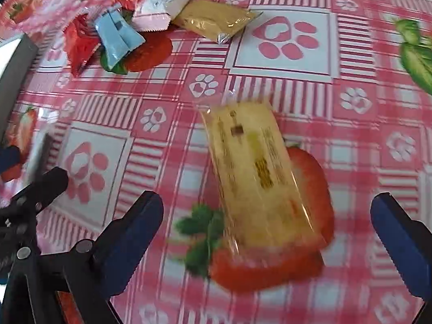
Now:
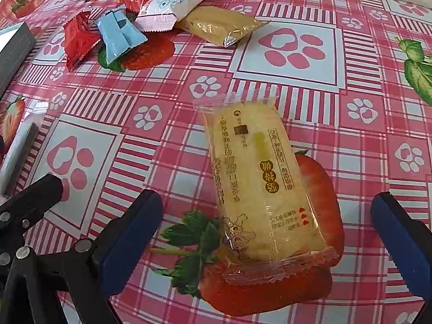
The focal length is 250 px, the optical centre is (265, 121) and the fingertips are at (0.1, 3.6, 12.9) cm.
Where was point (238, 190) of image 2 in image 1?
[236, 187]
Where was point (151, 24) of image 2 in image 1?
[147, 23]
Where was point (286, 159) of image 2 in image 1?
[278, 157]
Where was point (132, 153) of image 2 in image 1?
[142, 155]
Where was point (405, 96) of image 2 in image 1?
[400, 82]
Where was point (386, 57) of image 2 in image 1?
[381, 41]
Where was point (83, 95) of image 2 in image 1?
[91, 101]
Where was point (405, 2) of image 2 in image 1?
out of view
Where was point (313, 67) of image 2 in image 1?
[307, 56]
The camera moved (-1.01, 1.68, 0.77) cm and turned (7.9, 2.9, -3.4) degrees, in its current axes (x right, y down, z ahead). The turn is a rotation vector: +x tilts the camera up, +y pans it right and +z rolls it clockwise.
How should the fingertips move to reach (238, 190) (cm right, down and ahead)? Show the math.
Match in image 1: (236, 187)
Lens distortion: small
Without the rotation = (236, 187) rotated by (-7.9, -2.9, 3.4) degrees = (216, 224)
Parallax in y = 224 - 190 = 34 px
Pixels from centre = 224 - 121 = 103 px
Depth = (focal length * move down - pixels from centre * move ahead) / parallax = (250 * 1.68 - 103 * 0.77) / 34 = (420 - 79.31) / 34 = 340.69 / 34 = 10.0 cm
Right of the camera = (x - centre x) * depth / focal length = (238 - 265) * 10.0 / 250 = -1.1 cm
Down from the camera = (y - centre y) * depth / focal length = (190 - 121) * 10.0 / 250 = 2.8 cm
Offset = (right, down, depth) - fingertips = (-1.1, 2.8, 10.0) - (0.1, 3.6, 12.9) = (-1.2, -0.8, -2.9) cm
Between the fingers? maybe
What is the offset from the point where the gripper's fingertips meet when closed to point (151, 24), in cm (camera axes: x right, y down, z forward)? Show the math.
Match in image 1: (147, 23)
Lens distortion: large, but it mostly cancels out here
Without the rotation = (147, 23) rotated by (-7.9, -2.9, 3.4) degrees = (142, 52)
Parallax in y = 52 - 24 = 28 px
Pixels from centre = 52 - 121 = -69 px
Depth = (focal length * move down - pixels from centre * move ahead) / parallax = (250 * 1.68 - (-69) * 0.77) / 28 = (420 - (-53.13)) / 28 = 473.13 / 28 = 16.9 cm
Right of the camera ~ -8.8 cm
Down from the camera ~ -7.5 cm
Offset = (right, down, depth) - fingertips = (-8.8, -7.5, 16.9) - (0.1, 3.6, 12.9) = (-8.9, -11.1, 4.0) cm
Between the fingers? no
